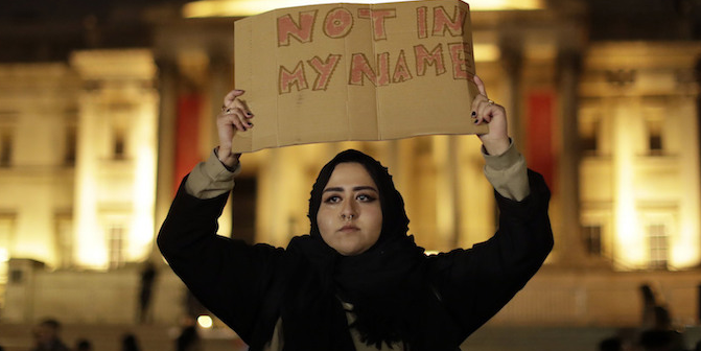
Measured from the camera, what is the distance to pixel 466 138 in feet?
120

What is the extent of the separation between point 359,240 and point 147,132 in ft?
118

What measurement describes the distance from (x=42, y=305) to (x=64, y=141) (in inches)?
428

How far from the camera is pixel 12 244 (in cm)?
4161

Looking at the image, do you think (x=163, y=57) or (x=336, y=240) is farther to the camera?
(x=163, y=57)

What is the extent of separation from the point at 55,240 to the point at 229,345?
20.5m

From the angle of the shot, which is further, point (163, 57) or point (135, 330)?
point (163, 57)

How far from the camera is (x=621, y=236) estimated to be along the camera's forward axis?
37.0 meters

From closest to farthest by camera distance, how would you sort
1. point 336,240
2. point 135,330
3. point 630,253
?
point 336,240 → point 135,330 → point 630,253

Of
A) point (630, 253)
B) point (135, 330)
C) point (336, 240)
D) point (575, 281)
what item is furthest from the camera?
point (630, 253)

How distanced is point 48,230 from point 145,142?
5.29 m

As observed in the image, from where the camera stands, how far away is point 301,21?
147 inches

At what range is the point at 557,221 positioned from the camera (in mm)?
34057

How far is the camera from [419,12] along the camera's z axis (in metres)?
3.81

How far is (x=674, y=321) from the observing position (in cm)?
2714

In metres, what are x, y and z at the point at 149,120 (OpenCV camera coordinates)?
(-6.66, -1.82, 38.66)

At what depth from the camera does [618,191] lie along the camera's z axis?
37177mm

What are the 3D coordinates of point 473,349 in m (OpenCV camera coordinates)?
(2.32, 3.28, 21.97)

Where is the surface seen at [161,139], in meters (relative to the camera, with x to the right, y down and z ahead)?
(-5.59, -1.07, 34.47)

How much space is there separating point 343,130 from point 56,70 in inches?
1555

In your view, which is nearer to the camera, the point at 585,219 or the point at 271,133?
the point at 271,133

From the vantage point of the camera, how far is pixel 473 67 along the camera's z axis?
381 centimetres

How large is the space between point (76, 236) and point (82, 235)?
0.31m
